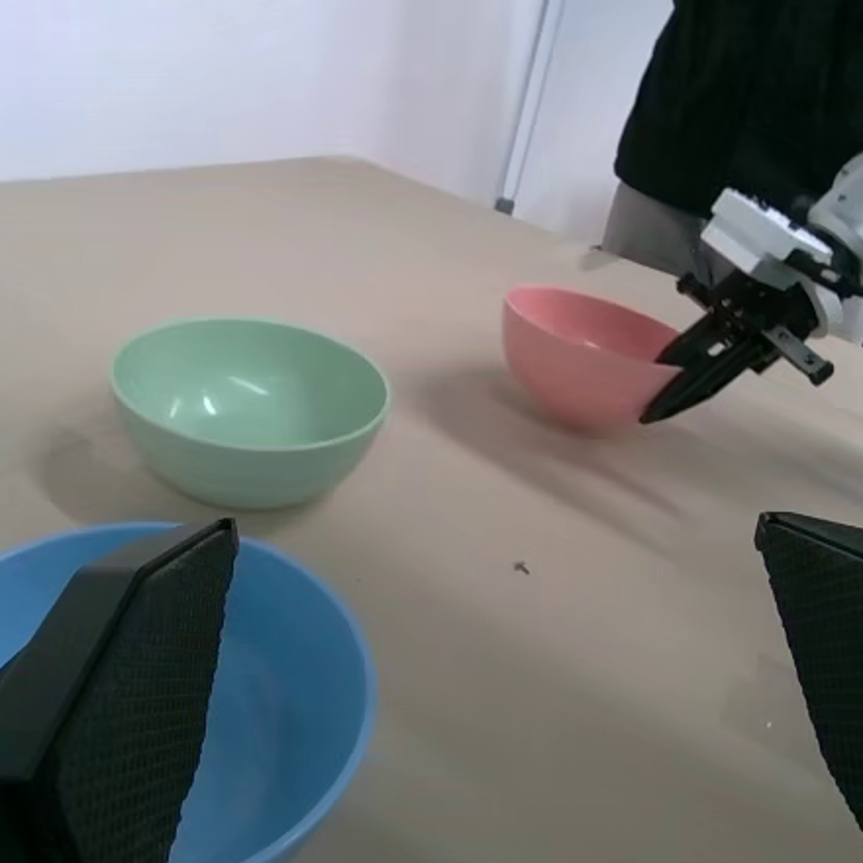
how wide would u say the pink bowl at (581, 352) is
A rough figure will do. Say it as you would aloud.
ninety-nine millimetres
Quick check: the green bowl at (252, 412) wider than 230 millimetres? Yes or no?
no
